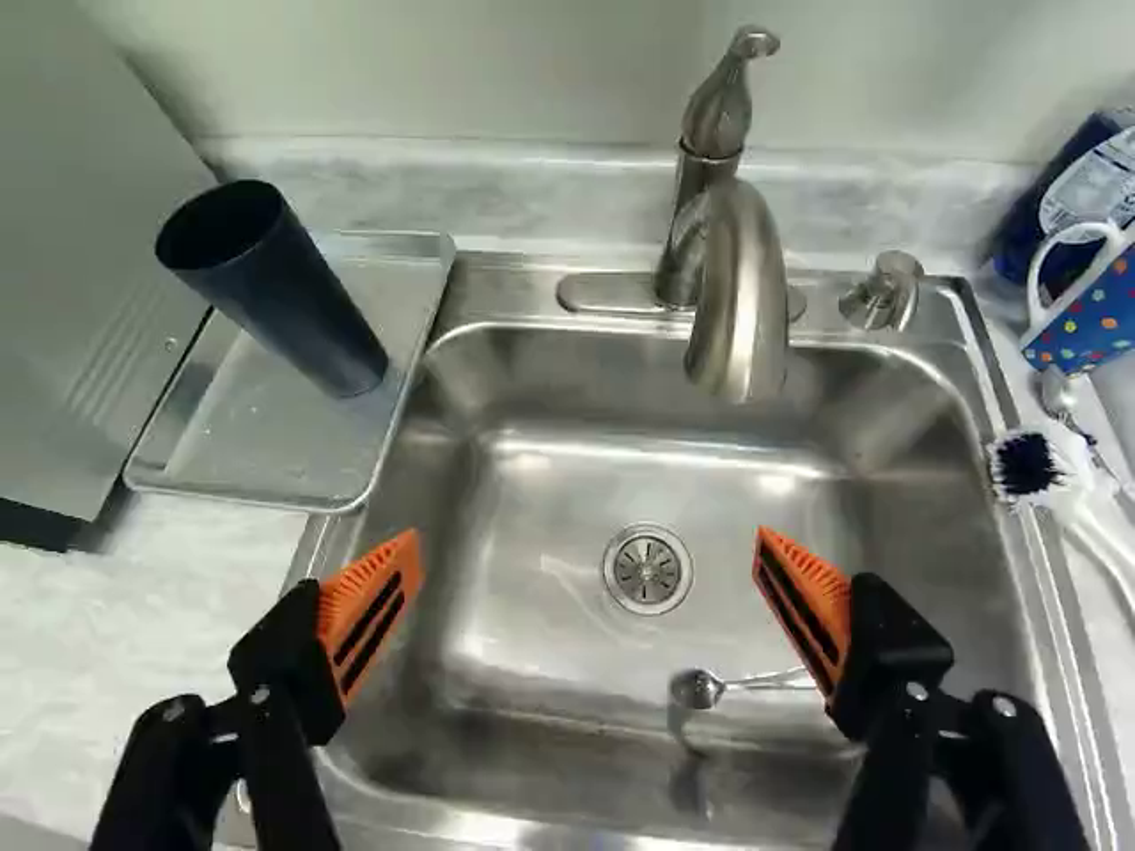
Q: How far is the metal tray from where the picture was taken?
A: Roughly 400 millimetres.
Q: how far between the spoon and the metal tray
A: About 538 millimetres, straight-line.
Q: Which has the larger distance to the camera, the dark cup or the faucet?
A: The dark cup is further.
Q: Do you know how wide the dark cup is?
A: Around 81 millimetres, I'd say.
